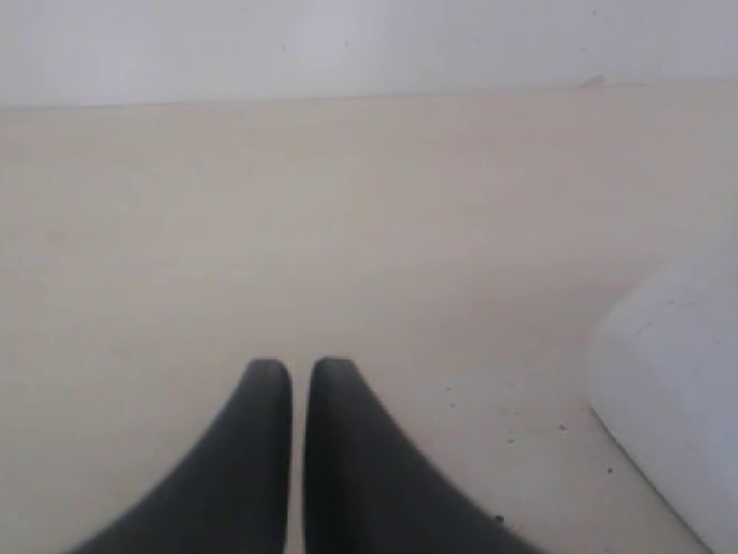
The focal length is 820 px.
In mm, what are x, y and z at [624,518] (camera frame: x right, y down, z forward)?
(82, 78, 279)

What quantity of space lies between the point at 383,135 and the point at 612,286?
0.714ft

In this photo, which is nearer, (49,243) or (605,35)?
(49,243)

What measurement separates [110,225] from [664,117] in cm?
39.4

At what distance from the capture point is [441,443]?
30.3cm

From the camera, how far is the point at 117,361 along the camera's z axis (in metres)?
0.335

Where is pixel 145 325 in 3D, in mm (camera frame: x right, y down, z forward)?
(-99, 21, 357)

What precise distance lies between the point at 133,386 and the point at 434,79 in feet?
1.307

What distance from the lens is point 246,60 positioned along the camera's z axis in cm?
60.1

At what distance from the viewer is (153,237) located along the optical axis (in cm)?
42.5

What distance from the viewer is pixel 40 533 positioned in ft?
0.859

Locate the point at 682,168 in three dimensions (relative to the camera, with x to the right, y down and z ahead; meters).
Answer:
(0.192, -0.067, 0.521)

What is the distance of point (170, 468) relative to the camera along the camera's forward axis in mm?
287

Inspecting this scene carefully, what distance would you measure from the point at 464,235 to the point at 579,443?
6.16 inches

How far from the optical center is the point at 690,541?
0.273m

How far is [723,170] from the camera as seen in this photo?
0.520m

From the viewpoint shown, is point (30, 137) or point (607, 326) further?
point (30, 137)

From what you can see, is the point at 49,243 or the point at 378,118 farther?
the point at 378,118

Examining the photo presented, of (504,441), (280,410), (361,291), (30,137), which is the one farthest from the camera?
(30,137)

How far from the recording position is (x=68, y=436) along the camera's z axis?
0.298m

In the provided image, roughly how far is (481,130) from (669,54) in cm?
19.4

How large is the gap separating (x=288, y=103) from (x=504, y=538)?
56.3 cm

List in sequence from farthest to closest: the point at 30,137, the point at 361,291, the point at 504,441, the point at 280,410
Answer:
the point at 30,137 → the point at 361,291 → the point at 504,441 → the point at 280,410
